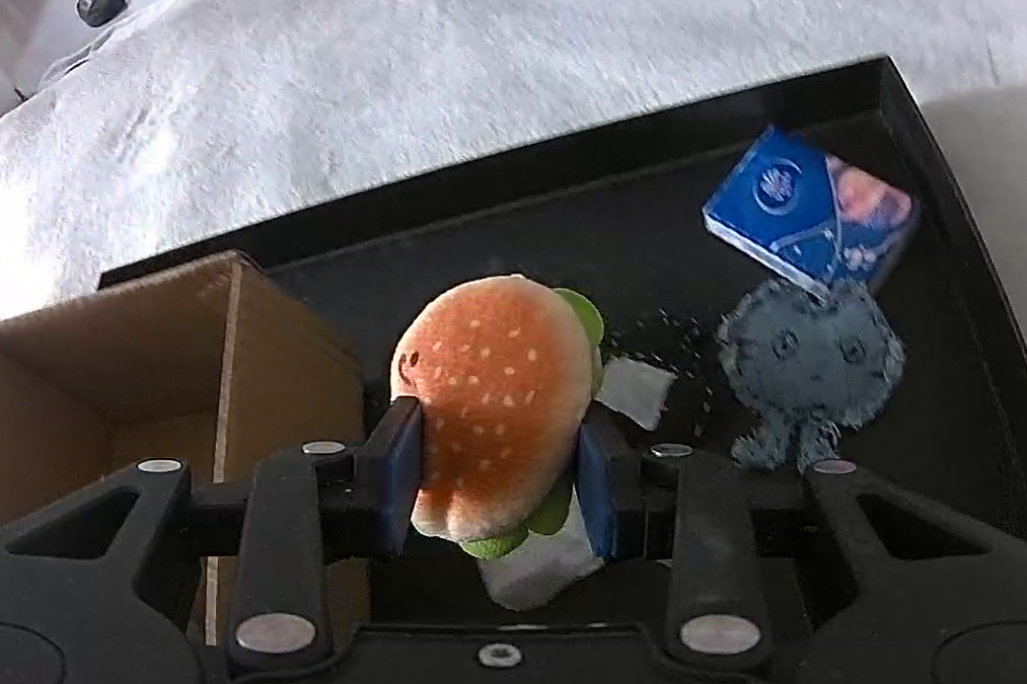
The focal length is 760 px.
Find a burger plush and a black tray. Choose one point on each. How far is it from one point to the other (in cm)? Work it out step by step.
Burger plush: at (499, 359), depth ~ 13.3 cm
Black tray: at (594, 212), depth ~ 30.5 cm
Offset across the image ~ 5.0 cm
Depth offset = 30.5 - 13.3 = 17.2 cm
Straight-line distance = sqrt(offset across the image**2 + depth offset**2) = sqrt(5.0**2 + 17.2**2) = 17.9 cm
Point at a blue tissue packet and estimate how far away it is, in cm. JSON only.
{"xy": [820, 221], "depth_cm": 24.7}
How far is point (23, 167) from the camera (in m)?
0.545
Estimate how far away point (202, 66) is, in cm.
52.1
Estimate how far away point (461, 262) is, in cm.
31.5
